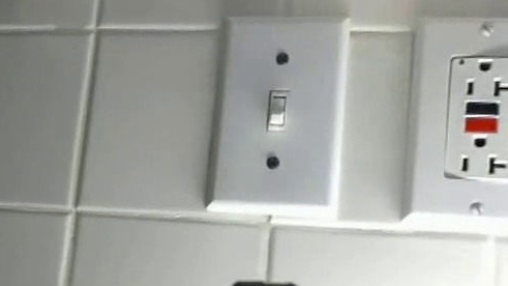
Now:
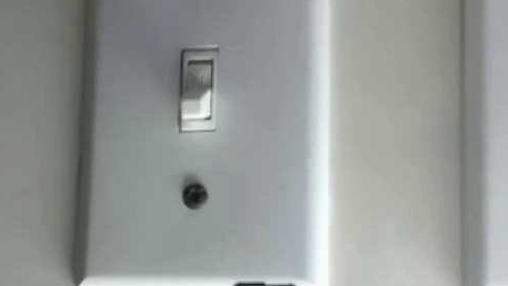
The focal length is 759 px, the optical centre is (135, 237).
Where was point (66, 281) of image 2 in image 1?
[201, 202]
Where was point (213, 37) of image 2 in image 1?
[287, 85]
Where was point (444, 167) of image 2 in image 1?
[396, 157]
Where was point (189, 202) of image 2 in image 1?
[270, 166]
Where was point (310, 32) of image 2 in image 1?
[335, 87]
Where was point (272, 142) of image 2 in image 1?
[313, 139]
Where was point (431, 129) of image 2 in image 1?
[392, 138]
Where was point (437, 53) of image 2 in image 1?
[396, 102]
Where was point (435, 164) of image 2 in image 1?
[392, 155]
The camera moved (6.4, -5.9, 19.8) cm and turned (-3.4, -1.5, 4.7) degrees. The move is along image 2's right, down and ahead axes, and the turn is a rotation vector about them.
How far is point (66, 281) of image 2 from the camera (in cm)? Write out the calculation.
Same point in image 1: (201, 202)
Lens distortion: small
With the camera's turn undone = (201, 202) rotated by (3.4, 1.5, -4.7) degrees = (216, 150)
Shift in x = 216 - 66 = 150 px
Pixels from centre = 216 - 135 = 81 px
Depth = (focal length * move right - pixels from centre * move ahead) / shift = (759 * 6.4 - 81 * 19.8) / 150 = (4857.6 - 1603.8) / 150 = 3253.8 / 150 = 21.7 cm
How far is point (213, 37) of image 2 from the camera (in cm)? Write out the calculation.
Same point in image 1: (287, 85)
Lens distortion: small
With the camera's turn undone = (287, 85) rotated by (3.4, 1.5, -4.7) degrees = (295, 24)
Shift in x = 295 - 213 = 82 px
Pixels from centre = 295 - 135 = 160 px
Depth = (focal length * move right - pixels from centre * move ahead) / shift = (759 * 6.4 - 160 * 19.8) / 82 = (4857.6 - 3168) / 82 = 1689.6 / 82 = 20.6 cm
